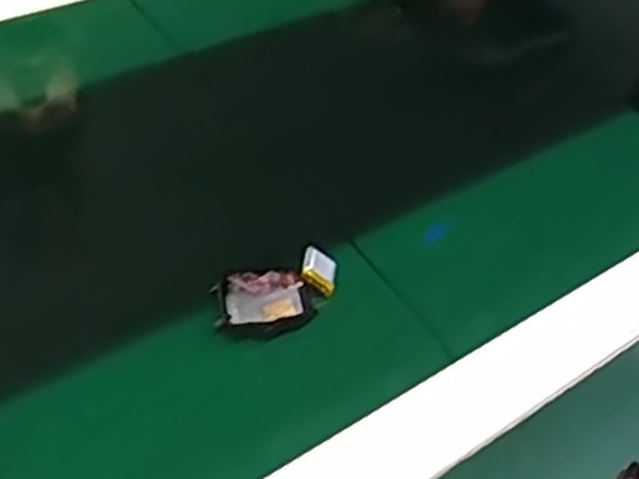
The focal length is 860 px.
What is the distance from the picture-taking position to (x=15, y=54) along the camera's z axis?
116.6 centimetres

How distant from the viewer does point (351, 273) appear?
0.46 meters

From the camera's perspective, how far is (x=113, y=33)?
1181mm

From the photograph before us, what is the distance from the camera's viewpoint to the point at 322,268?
1.492ft

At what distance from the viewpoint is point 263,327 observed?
16.87 inches

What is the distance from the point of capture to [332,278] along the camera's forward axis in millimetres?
453

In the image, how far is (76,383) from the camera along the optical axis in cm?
39.7

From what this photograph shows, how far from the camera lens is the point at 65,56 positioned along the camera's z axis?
1.19 m

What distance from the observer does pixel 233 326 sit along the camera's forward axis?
0.43 m
